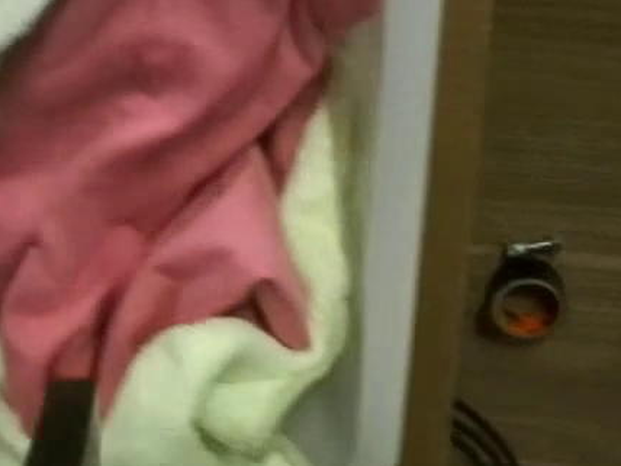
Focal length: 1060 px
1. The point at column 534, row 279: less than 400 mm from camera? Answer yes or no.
No.
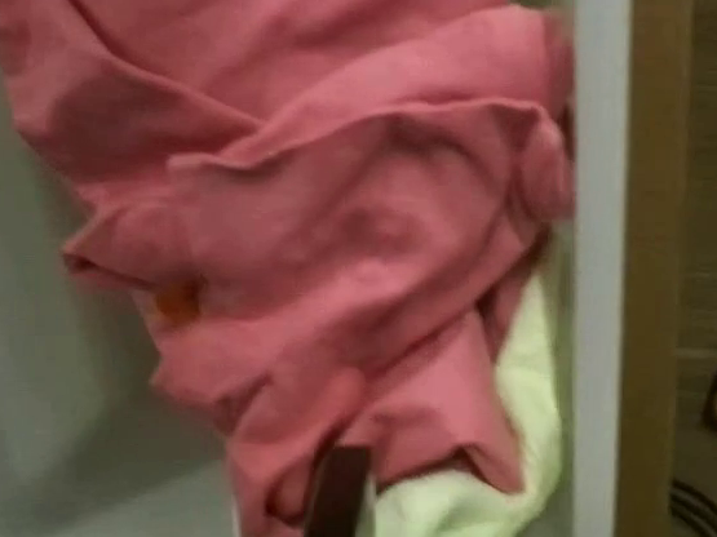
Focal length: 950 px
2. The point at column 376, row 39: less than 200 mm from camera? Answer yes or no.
No.
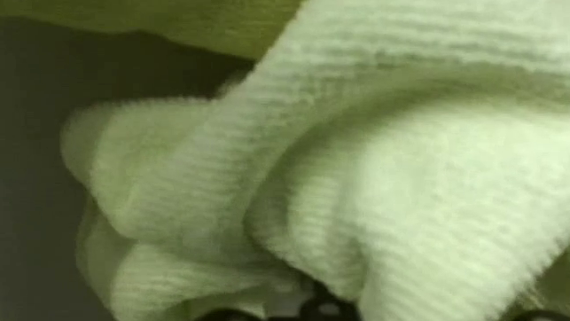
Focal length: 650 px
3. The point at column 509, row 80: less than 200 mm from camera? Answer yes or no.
Yes.
